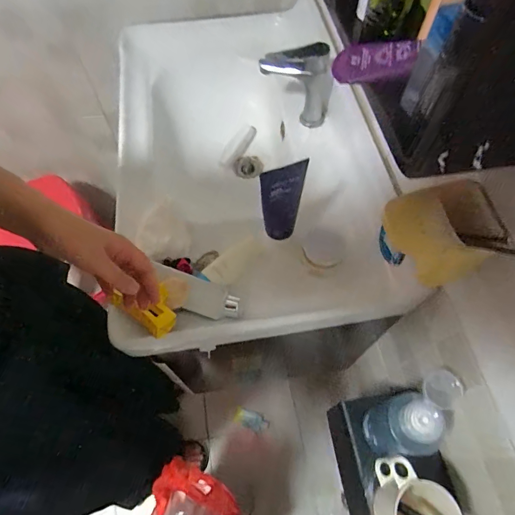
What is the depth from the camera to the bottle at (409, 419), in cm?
51.0
